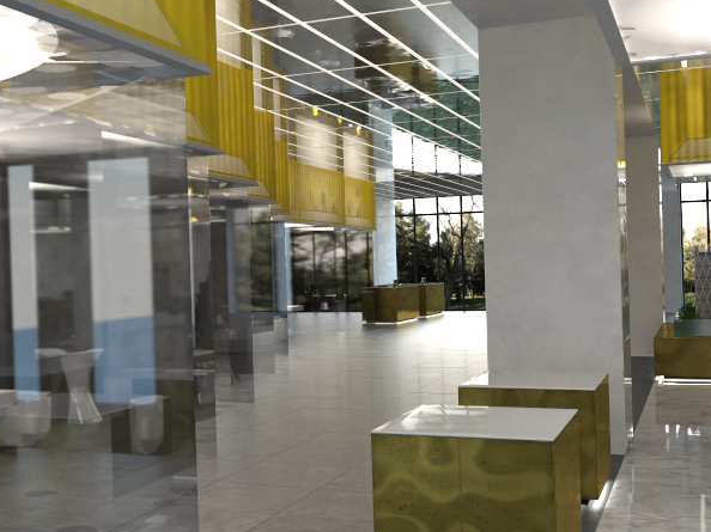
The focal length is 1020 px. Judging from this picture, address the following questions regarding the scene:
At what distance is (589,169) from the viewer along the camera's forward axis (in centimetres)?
1309

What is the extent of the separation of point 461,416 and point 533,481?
1134 millimetres

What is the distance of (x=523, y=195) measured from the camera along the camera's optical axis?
43.7 ft

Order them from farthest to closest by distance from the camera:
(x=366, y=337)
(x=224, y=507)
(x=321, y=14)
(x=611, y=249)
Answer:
(x=366, y=337) > (x=321, y=14) > (x=611, y=249) > (x=224, y=507)

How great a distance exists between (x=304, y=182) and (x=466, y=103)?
11.8 m

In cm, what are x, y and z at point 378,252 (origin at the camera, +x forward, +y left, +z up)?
(5136, -104, 65)

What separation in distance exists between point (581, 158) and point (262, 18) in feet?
15.5

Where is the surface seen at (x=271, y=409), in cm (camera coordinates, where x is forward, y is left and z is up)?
(1721, 145, -243)

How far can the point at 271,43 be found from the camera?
1609 cm

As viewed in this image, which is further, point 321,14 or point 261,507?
point 321,14

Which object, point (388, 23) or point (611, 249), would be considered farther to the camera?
point (388, 23)

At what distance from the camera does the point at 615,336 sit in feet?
42.7

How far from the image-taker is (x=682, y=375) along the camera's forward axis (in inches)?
814

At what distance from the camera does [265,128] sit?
74.4 ft

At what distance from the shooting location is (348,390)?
19.8 m

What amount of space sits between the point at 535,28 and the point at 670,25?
16.7 feet

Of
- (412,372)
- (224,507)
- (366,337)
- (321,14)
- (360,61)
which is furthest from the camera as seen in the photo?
(366,337)

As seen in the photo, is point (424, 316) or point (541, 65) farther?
point (424, 316)

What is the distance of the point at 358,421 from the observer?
15.8 metres

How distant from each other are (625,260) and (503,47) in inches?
125

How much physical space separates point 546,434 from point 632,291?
1968cm

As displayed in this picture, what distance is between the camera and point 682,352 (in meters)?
20.7

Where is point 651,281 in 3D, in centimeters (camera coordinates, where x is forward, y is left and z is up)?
(2620, -707, -39)
